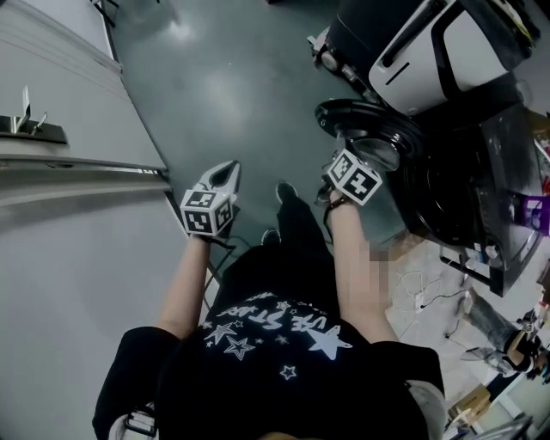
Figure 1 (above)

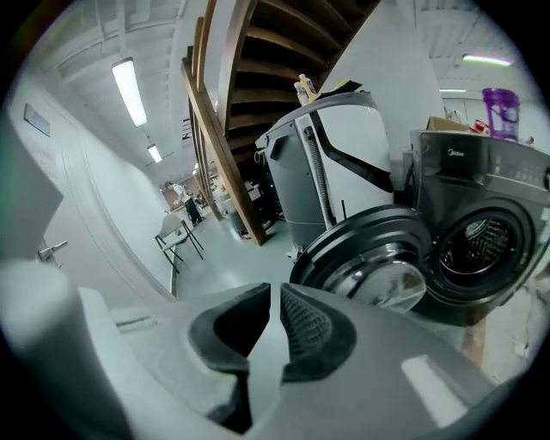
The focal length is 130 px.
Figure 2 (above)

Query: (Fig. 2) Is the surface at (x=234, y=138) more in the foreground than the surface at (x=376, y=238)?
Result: No
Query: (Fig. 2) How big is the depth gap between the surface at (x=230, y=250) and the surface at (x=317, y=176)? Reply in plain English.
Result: About 1.1 m.
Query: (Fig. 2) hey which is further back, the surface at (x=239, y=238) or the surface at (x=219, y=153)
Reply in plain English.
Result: I think the surface at (x=239, y=238).
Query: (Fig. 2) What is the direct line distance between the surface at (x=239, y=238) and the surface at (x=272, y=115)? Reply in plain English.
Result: It comes to 1.8 m.
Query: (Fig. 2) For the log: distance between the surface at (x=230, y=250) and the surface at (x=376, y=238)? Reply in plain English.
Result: Somewhere around 1.7 m.
